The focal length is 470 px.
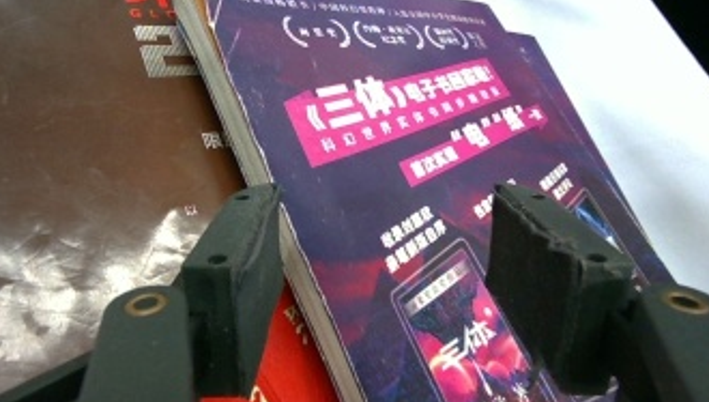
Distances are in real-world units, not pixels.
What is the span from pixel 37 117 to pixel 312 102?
3.16 inches

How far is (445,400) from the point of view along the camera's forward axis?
0.434ft

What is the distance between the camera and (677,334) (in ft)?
0.193

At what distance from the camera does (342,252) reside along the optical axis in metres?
0.135

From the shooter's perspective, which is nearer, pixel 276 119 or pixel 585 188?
pixel 276 119

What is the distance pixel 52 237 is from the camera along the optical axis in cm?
11.7

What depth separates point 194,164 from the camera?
145 millimetres

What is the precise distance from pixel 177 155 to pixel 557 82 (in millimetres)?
229

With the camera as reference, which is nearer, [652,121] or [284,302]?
[284,302]

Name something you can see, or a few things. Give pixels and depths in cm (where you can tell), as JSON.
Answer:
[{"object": "purple paperback", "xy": [400, 121], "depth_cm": 17.7}, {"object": "red cover", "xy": [261, 400]}, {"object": "magazine", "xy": [33, 142], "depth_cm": 12.5}]

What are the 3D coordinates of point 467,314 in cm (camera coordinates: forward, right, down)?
(15.0, 3.6, 3.6)

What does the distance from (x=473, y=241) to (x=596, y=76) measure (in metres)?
0.231

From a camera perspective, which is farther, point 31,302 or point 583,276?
point 31,302

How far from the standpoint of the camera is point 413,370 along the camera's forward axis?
0.131 meters

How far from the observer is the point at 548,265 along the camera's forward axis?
3.16 inches

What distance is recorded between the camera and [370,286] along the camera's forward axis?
135 millimetres

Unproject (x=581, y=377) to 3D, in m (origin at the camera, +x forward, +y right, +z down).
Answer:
(0.077, 0.037, 0.029)

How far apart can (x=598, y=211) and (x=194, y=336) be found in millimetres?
204
